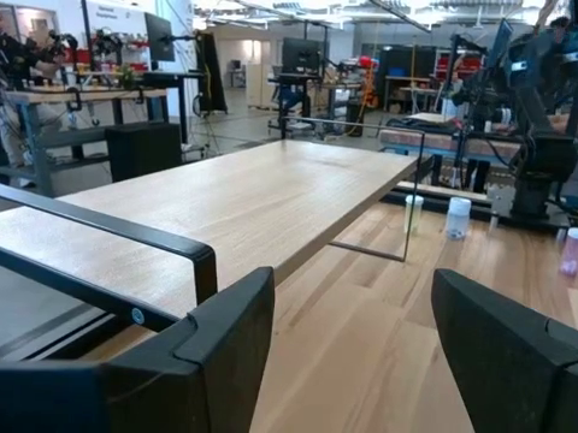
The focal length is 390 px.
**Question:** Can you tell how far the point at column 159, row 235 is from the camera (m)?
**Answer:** About 0.158 m from the camera.

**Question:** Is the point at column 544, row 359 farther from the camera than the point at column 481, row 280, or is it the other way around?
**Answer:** It's the point at column 481, row 280.

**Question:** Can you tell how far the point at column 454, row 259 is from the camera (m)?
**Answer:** It's roughly 0.536 m from the lens.

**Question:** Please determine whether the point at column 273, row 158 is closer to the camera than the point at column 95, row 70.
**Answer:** Yes

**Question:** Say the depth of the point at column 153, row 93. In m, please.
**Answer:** Estimated at 3.622 m.

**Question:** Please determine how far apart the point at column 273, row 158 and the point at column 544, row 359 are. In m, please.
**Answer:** Roughly 0.404 m in a straight line.

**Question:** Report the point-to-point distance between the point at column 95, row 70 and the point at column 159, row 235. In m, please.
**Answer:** It comes to 3.857 m.

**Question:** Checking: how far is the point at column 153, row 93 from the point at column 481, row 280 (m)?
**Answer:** They're about 3.661 m apart.

